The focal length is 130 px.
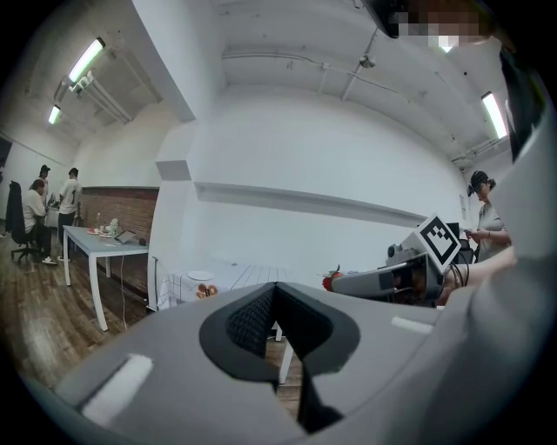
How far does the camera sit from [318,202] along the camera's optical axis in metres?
1.088

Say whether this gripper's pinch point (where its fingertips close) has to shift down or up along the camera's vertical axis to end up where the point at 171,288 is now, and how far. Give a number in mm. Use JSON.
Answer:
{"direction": "down", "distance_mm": 274}

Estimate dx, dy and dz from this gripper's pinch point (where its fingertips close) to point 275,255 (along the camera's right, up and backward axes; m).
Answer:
(-0.027, -0.245, -0.987)

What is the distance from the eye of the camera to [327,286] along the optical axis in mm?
163

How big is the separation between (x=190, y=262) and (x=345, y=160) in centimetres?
140.3

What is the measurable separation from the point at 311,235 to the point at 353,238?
1.327 feet

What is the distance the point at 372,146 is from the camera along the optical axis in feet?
3.095

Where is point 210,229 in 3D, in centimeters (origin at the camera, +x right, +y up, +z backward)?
(-59.7, -7.8, -108.7)

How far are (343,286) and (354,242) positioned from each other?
113.0cm

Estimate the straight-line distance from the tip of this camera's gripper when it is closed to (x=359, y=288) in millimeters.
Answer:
96

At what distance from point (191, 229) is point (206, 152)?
0.688m

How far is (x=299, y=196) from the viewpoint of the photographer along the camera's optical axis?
1.083 m

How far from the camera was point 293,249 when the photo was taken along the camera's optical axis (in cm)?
109.7

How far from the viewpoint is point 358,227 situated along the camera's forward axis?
3.560 ft

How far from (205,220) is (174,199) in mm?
318

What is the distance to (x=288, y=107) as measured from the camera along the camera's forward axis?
91.4cm

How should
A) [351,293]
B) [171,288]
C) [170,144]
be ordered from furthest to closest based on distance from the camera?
[170,144], [171,288], [351,293]

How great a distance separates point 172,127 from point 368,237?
2101 millimetres

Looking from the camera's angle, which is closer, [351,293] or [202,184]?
[351,293]

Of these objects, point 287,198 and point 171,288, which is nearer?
point 171,288

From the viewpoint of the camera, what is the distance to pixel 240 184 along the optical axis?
1056mm

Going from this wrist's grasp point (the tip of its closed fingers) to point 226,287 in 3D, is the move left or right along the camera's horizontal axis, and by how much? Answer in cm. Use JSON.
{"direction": "left", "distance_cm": 27.4}

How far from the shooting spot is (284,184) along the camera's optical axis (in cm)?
105.5

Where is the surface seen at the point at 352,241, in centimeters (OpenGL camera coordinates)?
(67.9, -18.2, -108.6)

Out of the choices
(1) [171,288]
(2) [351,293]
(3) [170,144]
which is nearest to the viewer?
(2) [351,293]

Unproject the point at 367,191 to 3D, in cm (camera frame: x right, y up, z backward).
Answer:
(73.7, 24.2, -94.2)

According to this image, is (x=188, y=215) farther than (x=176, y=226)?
Yes
